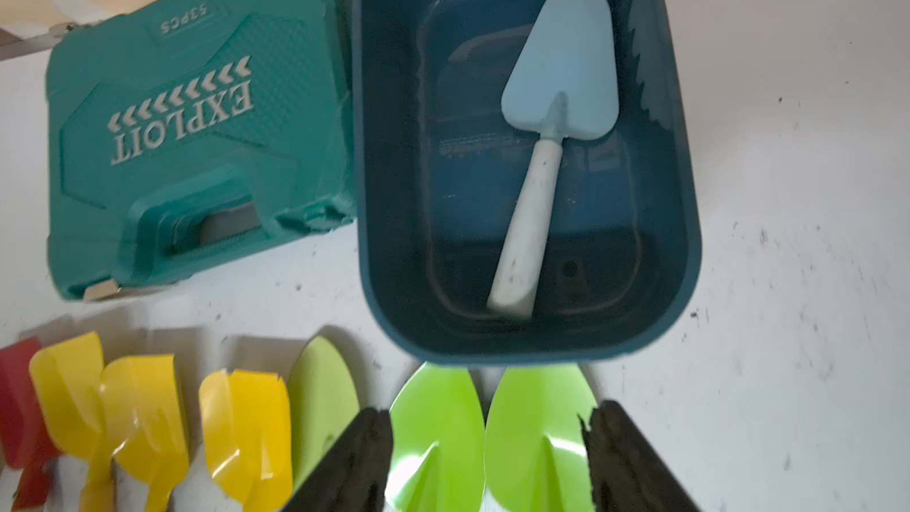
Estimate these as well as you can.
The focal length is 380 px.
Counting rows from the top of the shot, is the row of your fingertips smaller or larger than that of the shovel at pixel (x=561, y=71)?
Larger

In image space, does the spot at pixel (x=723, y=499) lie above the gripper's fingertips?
No

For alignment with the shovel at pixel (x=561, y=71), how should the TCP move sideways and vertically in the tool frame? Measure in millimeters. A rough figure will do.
Right: 51 mm and up: 52 mm

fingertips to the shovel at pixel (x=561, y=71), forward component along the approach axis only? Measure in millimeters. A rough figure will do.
200 mm

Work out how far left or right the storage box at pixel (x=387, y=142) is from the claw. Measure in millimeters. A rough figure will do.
Left: 59 mm

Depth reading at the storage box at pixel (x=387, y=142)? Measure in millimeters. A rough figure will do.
237 mm

